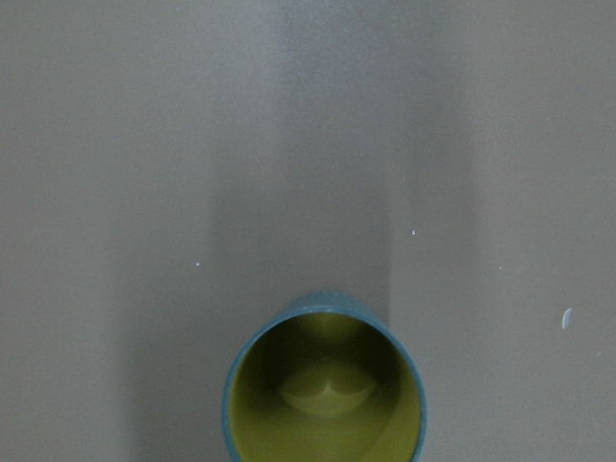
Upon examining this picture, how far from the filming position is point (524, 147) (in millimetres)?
270

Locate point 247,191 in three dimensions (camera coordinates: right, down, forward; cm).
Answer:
(-3.7, -2.4, 27.6)

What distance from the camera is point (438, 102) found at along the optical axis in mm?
273

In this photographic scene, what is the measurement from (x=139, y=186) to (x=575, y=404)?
0.29 meters

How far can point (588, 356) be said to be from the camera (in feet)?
0.87

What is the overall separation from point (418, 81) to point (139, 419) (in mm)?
267

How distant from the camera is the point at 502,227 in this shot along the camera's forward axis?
0.27 m

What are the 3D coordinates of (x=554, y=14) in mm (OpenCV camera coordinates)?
(149, -132, 271)

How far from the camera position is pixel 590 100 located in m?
0.27

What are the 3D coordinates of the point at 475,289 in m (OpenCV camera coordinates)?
(0.100, 0.035, 0.269)

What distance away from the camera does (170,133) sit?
0.916ft

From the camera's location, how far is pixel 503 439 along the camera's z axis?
0.27 meters

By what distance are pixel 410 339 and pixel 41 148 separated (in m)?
0.26

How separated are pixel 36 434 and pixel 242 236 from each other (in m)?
0.18

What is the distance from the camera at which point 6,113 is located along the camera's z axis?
0.931 ft

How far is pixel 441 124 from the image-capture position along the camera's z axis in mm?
273

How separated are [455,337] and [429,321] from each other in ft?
0.06

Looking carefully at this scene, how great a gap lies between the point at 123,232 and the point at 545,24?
0.941ft
